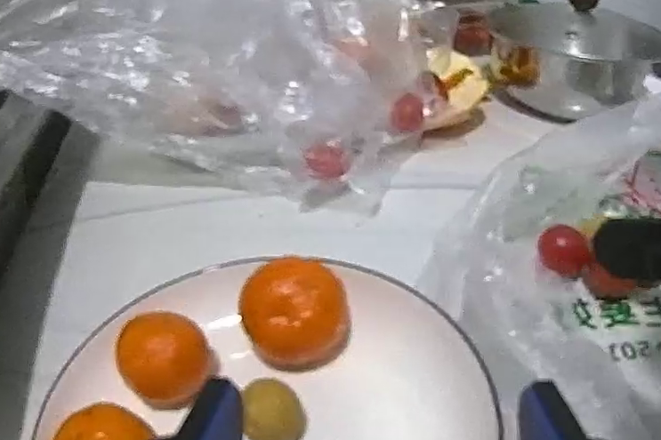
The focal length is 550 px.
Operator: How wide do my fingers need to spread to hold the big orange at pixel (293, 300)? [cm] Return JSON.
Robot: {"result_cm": 4.3}
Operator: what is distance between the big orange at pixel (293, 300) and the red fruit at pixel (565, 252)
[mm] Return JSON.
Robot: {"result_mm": 136}
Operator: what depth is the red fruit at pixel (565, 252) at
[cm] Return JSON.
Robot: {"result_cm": 25.8}
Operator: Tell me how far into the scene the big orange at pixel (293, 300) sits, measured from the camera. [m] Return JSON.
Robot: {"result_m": 0.211}
